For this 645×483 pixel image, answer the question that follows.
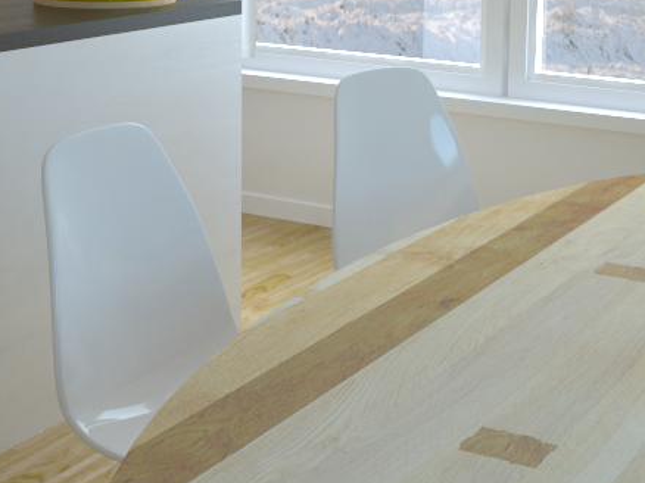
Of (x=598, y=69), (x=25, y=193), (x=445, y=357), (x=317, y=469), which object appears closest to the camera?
(x=317, y=469)

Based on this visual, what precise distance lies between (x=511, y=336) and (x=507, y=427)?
0.92 feet

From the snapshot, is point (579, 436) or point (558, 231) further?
point (558, 231)

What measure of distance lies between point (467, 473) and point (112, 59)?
2.05 metres

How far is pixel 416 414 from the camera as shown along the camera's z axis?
1.51 meters

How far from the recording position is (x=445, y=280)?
196cm

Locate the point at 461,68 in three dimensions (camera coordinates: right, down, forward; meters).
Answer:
(0.48, -0.60, 4.51)

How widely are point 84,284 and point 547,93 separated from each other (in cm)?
256

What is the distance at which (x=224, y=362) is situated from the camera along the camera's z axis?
5.44 feet

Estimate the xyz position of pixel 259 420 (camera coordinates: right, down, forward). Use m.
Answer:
(-0.07, 0.19, 1.50)

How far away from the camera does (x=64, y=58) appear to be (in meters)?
3.05

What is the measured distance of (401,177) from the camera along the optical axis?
2.82 m

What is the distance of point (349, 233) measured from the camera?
8.85ft

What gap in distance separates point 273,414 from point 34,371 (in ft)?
5.79

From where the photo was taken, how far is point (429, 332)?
1.75 meters

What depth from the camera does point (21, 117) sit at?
2.97m

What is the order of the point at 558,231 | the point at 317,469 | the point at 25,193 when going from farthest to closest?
the point at 25,193, the point at 558,231, the point at 317,469

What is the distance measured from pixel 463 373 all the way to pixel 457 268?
0.41 m

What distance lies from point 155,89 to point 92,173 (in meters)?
1.23

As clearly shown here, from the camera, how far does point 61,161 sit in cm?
209

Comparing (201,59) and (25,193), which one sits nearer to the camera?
(25,193)

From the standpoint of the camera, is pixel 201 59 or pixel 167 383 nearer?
pixel 167 383

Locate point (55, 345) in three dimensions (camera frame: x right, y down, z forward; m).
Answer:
(-0.39, 0.15, 2.03)
